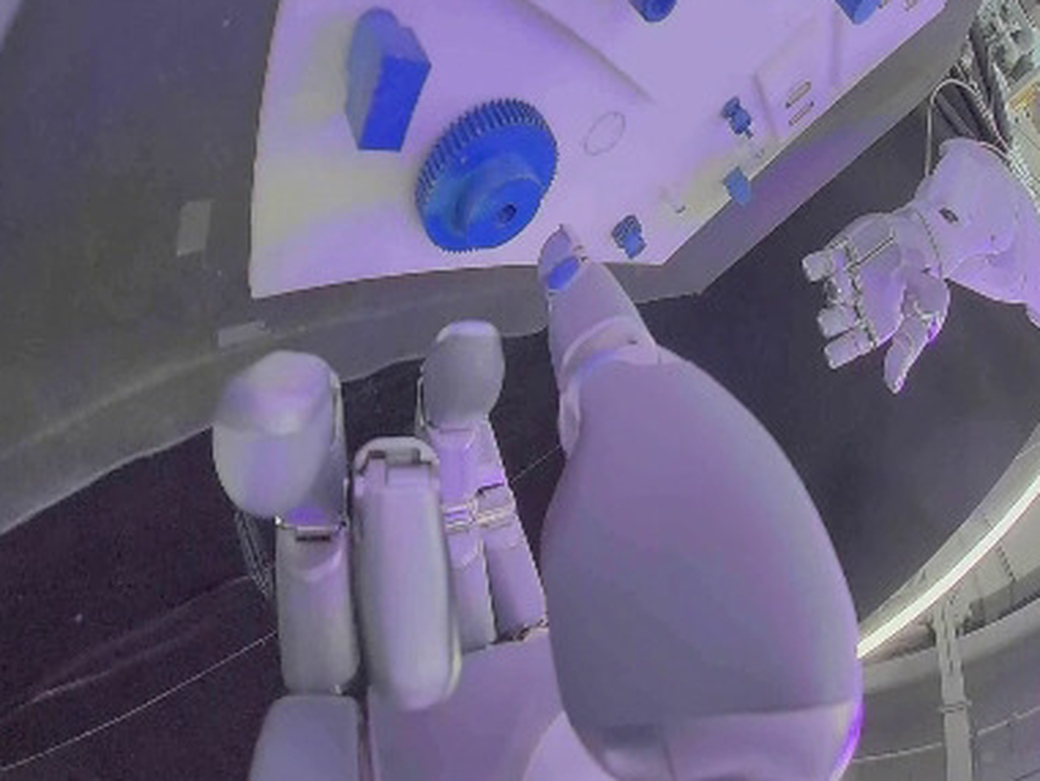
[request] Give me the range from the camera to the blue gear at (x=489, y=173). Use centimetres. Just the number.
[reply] 11.6
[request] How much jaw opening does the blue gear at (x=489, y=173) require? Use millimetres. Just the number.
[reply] 55
